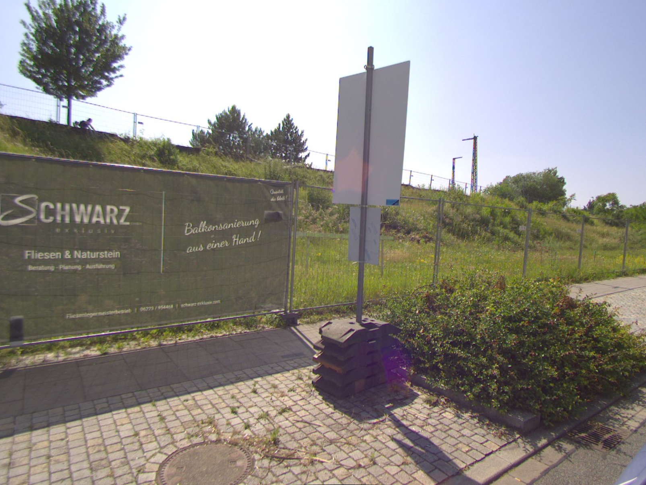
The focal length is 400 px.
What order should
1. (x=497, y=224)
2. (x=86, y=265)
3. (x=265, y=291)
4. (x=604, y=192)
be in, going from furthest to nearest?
(x=604, y=192)
(x=497, y=224)
(x=265, y=291)
(x=86, y=265)

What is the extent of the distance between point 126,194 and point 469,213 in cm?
2615

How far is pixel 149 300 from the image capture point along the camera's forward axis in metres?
4.69

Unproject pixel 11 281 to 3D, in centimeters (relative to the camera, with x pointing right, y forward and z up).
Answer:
(-295, 396, -35)

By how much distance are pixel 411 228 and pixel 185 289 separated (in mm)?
18351

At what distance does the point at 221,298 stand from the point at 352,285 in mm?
2777

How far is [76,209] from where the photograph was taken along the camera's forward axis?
165 inches

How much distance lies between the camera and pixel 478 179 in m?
66.0

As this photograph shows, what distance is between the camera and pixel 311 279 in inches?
281

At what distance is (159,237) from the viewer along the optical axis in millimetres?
4670

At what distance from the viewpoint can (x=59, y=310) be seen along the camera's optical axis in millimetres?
4214

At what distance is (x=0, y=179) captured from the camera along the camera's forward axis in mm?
3830

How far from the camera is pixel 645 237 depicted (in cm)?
4402

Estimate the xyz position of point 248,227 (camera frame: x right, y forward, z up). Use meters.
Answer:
(-0.98, 5.35, 0.19)

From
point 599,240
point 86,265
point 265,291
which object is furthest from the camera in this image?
point 599,240

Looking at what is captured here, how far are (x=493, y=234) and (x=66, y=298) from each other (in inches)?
1054

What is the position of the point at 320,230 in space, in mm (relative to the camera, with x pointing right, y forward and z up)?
(-87, 16375, 478)

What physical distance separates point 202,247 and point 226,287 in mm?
603

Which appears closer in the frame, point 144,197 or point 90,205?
point 90,205

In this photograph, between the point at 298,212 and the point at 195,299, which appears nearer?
the point at 195,299

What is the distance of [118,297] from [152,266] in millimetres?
464

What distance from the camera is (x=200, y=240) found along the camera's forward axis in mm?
4953

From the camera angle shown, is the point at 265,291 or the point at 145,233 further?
the point at 265,291
